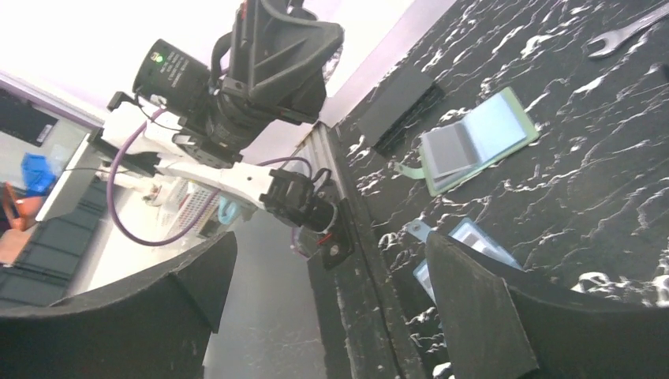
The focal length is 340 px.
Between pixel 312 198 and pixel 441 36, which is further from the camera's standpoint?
pixel 441 36

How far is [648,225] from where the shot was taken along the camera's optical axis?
0.305 metres

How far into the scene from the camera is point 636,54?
1.238 ft

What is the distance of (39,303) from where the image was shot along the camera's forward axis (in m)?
1.883

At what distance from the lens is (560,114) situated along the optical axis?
1.352 feet

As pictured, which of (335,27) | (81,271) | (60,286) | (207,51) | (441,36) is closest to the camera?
(335,27)

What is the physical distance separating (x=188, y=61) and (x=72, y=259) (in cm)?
244.3

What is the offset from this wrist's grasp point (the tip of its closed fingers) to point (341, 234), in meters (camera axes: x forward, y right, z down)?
(0.471, 0.013, 0.055)

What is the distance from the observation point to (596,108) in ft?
1.255

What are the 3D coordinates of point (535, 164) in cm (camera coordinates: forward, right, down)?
(40.9, 24.1, -3.4)

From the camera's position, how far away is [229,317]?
80.0 centimetres

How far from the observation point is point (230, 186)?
0.553 m

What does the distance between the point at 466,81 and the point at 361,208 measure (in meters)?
0.274

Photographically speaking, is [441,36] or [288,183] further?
[441,36]

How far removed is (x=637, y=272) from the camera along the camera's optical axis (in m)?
0.296

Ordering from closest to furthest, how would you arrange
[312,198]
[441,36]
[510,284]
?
[510,284] < [312,198] < [441,36]

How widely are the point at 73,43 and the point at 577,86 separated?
2.805 ft

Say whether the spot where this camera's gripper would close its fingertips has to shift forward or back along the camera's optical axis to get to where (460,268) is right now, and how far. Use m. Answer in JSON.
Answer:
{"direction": "back", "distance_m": 0.043}

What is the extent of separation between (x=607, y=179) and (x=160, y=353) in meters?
0.418

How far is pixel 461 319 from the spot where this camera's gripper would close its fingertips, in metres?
0.063

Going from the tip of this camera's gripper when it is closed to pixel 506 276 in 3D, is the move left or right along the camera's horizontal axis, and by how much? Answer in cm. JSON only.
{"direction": "right", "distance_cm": 4.6}

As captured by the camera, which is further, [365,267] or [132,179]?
[132,179]

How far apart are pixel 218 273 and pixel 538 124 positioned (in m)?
0.444

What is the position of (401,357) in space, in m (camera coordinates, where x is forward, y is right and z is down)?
(0.433, 0.085, 0.209)

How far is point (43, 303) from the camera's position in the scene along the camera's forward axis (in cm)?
189.8

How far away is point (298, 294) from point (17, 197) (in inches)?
102.63

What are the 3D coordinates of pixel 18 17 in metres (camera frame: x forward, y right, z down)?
(0.617, -0.575, -0.318)
